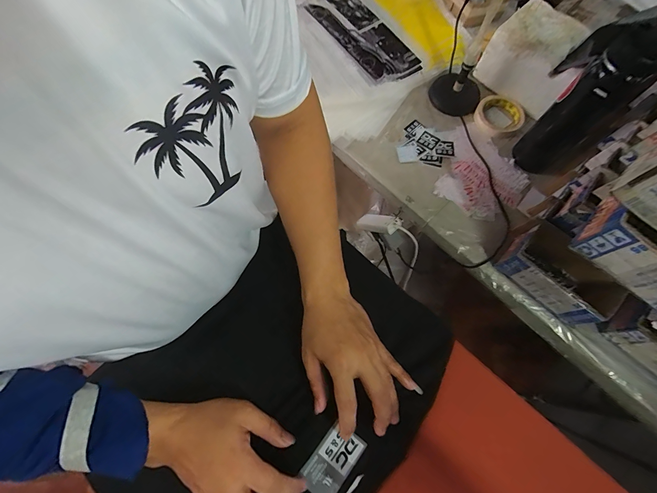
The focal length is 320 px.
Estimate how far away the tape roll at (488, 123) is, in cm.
66.1
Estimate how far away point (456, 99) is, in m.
0.672
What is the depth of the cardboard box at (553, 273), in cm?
52.4
